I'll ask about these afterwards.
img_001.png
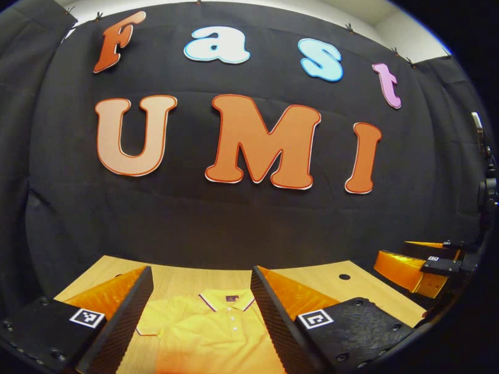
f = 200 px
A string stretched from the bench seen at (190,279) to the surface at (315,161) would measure 63.3 centimeters.
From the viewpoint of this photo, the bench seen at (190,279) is 60.1 centimeters away.
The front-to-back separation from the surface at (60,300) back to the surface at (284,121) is 36.6 centimeters.
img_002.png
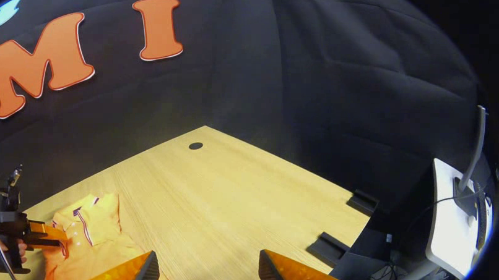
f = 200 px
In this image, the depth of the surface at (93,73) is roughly 43.9 centimeters.
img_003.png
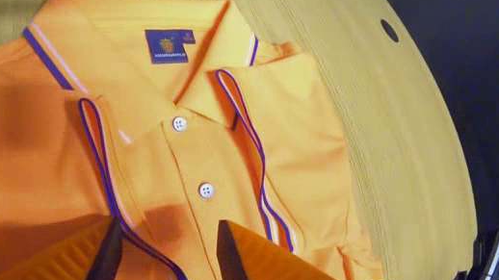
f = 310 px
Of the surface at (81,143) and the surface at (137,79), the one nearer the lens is the surface at (81,143).
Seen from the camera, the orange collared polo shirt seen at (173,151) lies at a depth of 17.4 centimeters.
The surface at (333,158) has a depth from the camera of 25.1 centimeters.
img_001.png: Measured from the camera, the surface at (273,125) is 61.9 centimeters away.
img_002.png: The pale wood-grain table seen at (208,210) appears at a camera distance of 40.5 centimeters.
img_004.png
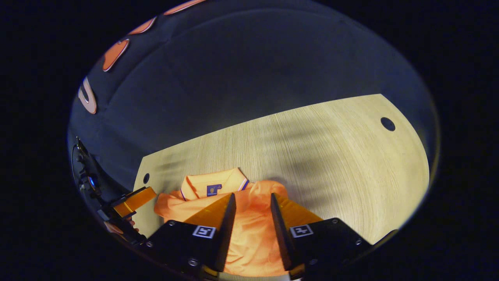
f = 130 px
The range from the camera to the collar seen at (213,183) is 24.9 centimeters.
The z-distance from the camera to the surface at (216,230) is 6.3 centimeters.
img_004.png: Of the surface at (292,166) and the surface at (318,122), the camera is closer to the surface at (292,166).
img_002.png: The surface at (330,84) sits 62.2 centimeters from the camera.
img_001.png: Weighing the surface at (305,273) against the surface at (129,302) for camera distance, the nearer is the surface at (129,302).
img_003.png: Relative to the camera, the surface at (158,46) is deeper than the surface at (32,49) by 5.7 centimeters.
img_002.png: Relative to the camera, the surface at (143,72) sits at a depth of 56.6 centimeters.
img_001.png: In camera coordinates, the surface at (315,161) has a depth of 66.1 centimeters.
